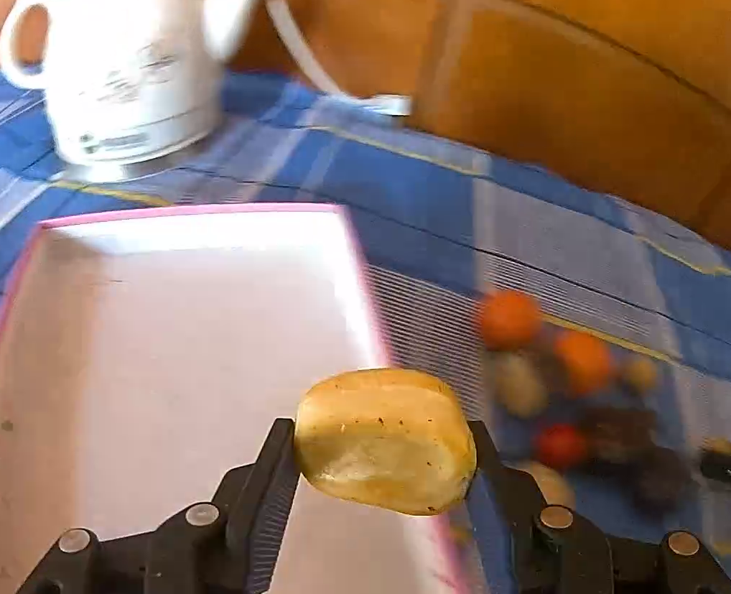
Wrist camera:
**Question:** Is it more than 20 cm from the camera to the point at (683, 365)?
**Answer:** Yes

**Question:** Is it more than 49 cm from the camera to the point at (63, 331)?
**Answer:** No

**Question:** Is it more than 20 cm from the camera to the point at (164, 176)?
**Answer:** Yes

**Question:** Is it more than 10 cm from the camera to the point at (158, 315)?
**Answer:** Yes

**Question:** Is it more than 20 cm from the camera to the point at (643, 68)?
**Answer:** Yes

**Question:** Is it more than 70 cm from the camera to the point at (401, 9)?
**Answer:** No

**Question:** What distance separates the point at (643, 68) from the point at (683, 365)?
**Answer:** Approximately 30.8 cm

